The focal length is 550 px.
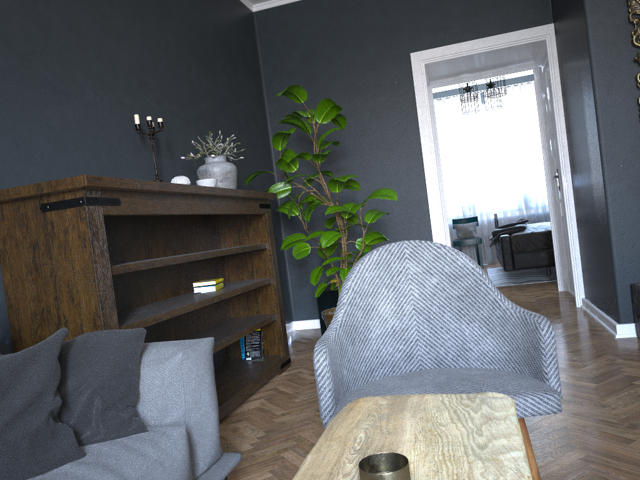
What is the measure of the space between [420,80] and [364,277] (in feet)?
11.2

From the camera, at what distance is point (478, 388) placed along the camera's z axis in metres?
1.46

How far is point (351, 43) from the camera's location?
486cm

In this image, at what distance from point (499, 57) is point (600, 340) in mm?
2802

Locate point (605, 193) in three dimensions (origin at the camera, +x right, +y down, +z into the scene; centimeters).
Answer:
(174, -34, 337)

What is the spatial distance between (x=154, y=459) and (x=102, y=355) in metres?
0.32

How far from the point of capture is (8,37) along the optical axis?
7.36 ft

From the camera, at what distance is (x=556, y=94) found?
4419 mm

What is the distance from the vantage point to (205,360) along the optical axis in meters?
1.66

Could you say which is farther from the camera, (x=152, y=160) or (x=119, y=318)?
(x=152, y=160)

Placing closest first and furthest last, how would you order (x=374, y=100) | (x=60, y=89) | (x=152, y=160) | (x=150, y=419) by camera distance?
(x=150, y=419), (x=60, y=89), (x=152, y=160), (x=374, y=100)

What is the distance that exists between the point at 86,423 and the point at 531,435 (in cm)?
160

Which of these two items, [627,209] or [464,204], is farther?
[464,204]

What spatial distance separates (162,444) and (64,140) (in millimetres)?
1639

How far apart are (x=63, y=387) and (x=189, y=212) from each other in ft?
4.37

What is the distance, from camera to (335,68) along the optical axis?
193 inches

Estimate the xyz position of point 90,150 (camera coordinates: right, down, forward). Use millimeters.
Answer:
(-1098, -469, 2656)

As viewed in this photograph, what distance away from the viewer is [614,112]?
333 centimetres

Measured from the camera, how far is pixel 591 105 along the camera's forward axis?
345 centimetres

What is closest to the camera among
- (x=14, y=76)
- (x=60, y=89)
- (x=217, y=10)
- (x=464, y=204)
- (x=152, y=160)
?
(x=14, y=76)

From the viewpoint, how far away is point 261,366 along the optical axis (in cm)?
345

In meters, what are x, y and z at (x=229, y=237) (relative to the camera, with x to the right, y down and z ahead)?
(-0.62, -0.08, 3.77)

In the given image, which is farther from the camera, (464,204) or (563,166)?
(464,204)
